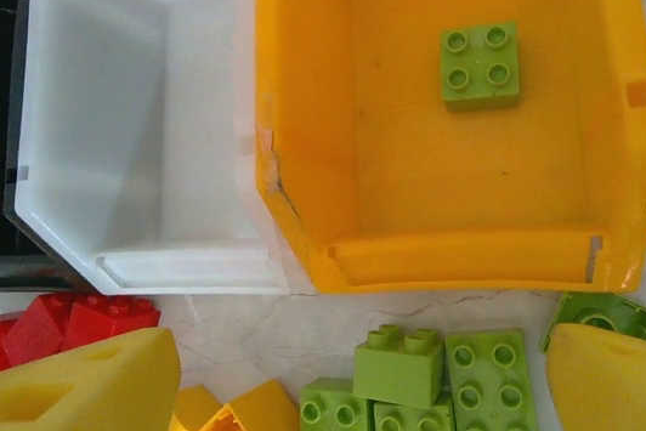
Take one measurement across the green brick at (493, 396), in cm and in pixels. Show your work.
Real size ≈ 3.1 cm
Opposite edges: (453, 402), (530, 392)
Size in pixels = √((530 − 453)² + (402 − 392)²) = 78 px
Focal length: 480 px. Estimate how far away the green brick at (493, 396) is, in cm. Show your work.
Distance from the camera = focal length × real size / size in pixels = 480 × 3.1 / 78 = 19.1 cm
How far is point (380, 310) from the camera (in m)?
0.223
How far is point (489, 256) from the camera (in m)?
0.169
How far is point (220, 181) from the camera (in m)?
0.261
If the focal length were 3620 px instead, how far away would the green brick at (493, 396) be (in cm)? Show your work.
Distance from the camera = focal length × real size / size in pixels = 3620 × 3.1 / 78 = 143.9 cm
